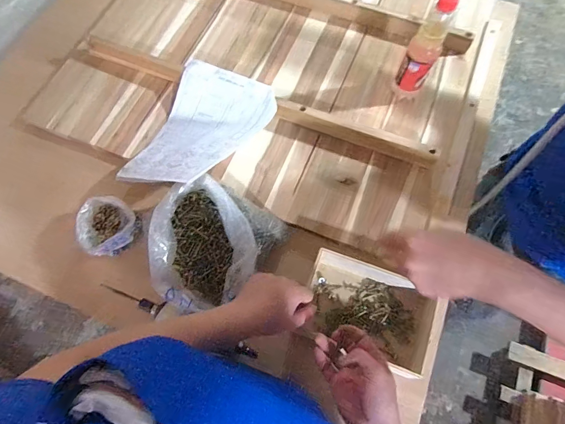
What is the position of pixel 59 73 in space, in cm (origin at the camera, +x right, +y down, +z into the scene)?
(-48.7, -30.1, 76.1)

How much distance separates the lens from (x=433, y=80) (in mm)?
784

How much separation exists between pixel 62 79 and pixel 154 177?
0.390m

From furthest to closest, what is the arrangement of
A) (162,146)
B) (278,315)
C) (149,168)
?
(162,146) > (149,168) > (278,315)

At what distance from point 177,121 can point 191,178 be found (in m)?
0.229

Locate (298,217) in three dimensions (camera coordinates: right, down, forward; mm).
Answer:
(27, 10, 660)

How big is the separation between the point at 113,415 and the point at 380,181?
22.78 inches

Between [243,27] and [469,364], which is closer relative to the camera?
[243,27]

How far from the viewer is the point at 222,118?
27.69 inches

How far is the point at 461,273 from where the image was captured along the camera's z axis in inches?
16.91

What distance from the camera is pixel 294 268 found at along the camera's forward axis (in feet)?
2.041

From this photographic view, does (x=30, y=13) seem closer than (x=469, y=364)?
Yes

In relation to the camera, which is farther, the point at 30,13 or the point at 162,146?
the point at 30,13

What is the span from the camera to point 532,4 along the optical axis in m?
2.102

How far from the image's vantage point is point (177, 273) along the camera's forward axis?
579 mm

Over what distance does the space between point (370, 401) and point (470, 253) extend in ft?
0.662

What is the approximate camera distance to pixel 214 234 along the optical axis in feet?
1.972

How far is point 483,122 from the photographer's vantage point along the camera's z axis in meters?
0.760

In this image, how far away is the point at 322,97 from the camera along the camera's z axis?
765mm

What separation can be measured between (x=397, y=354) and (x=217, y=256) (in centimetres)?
32.2

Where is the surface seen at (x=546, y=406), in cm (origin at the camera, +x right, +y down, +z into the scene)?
(74.8, 55.7, 109.8)

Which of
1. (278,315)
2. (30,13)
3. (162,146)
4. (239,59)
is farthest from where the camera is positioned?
(30,13)

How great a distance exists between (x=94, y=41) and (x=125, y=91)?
0.136 m
